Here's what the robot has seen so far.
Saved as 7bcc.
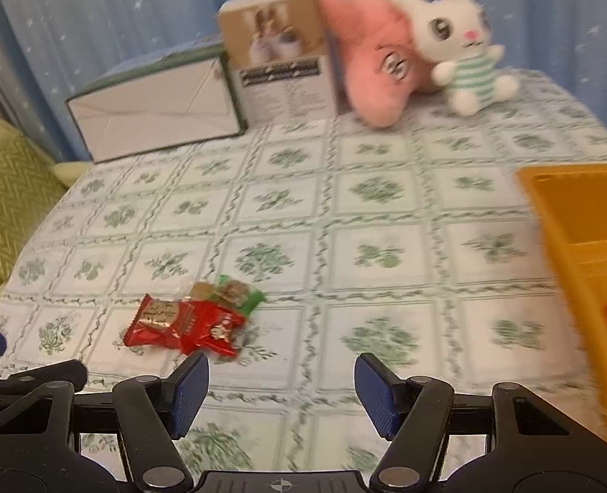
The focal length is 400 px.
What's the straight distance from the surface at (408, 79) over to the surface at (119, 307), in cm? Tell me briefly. Around 45.3 centimeters, point to point.
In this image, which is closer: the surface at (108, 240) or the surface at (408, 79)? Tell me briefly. I'd say the surface at (108, 240).
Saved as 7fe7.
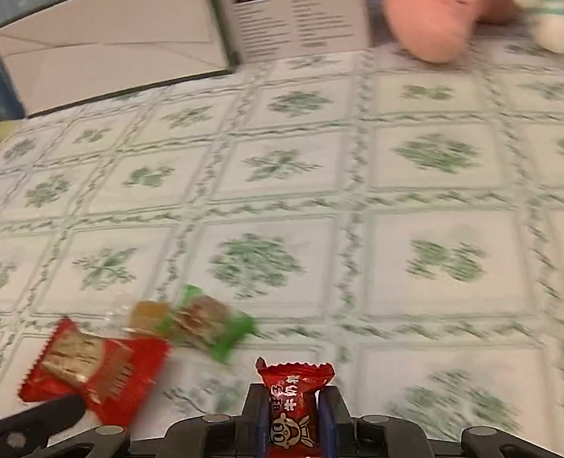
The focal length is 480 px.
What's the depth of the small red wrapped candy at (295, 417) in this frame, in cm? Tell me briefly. Depth: 12.6 centimeters.
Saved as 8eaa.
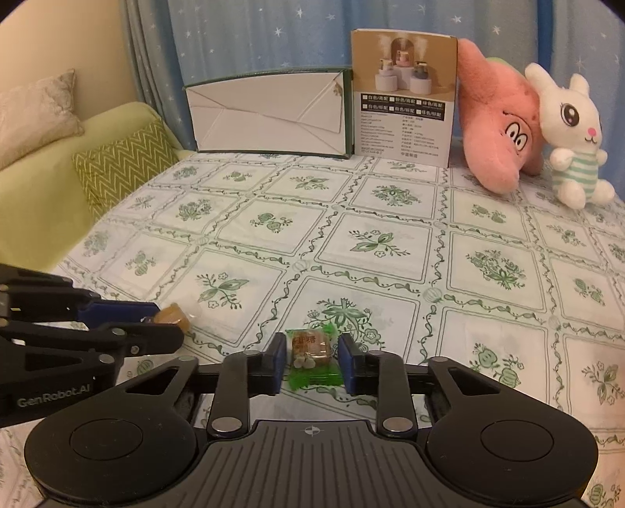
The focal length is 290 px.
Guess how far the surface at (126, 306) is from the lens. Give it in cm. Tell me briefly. Around 15.3 centimeters.
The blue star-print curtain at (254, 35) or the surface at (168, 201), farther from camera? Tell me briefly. The blue star-print curtain at (254, 35) is further away.
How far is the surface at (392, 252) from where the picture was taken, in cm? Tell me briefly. Its depth is about 22.9 centimeters.
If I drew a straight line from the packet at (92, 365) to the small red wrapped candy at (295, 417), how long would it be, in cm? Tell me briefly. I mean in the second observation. ~11.5 centimeters
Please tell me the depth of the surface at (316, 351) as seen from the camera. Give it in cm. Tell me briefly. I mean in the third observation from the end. I'd estimate 27.8 centimeters.
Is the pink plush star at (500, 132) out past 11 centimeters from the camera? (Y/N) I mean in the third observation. Y.
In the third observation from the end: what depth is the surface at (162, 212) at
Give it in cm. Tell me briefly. Approximately 44.8 centimeters.
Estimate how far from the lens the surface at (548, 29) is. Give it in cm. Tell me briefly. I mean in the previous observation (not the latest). 35.9 centimeters from the camera.
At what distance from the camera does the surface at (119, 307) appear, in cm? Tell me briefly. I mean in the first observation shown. About 34.8 centimeters from the camera.
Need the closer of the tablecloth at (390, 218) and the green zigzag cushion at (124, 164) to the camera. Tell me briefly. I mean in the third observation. Going with the tablecloth.
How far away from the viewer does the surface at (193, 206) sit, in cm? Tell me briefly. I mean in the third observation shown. That's 31.4 centimeters.
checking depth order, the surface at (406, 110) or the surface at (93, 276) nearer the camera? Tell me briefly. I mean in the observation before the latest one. That would be the surface at (93, 276).
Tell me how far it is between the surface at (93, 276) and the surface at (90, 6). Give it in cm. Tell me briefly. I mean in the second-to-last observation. Somewhere around 30.9 centimeters.
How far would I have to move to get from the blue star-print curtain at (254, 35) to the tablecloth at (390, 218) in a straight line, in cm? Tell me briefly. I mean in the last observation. Around 79.9 centimeters, point to point.
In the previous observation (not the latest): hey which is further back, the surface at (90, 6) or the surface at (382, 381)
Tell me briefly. That's the surface at (90, 6).
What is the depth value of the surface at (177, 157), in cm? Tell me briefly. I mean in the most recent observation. It's about 103.9 centimeters away.
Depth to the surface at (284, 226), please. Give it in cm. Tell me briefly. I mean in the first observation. Around 38.6 centimeters.
